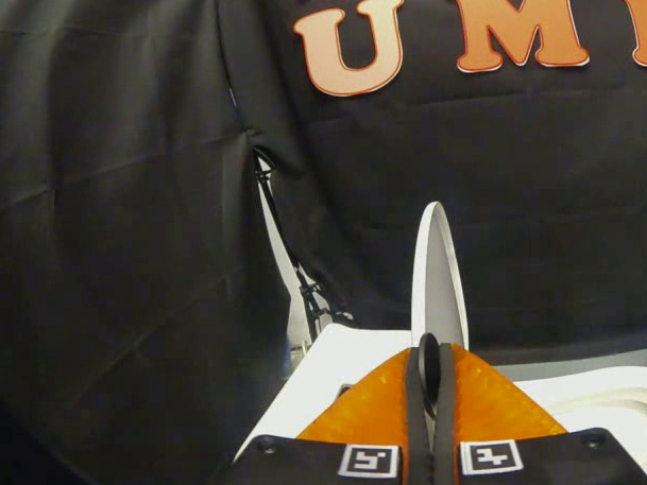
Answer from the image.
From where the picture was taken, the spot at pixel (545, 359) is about one hundred nineteen centimetres away.
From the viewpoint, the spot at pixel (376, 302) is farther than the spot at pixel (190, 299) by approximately forty-nine centimetres.
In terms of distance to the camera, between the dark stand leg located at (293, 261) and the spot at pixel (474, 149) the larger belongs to the dark stand leg located at (293, 261).
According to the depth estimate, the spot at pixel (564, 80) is seventy-two centimetres from the camera.
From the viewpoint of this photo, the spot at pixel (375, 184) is one hundred thirteen centimetres away.
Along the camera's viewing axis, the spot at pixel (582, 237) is ninety-one centimetres out.
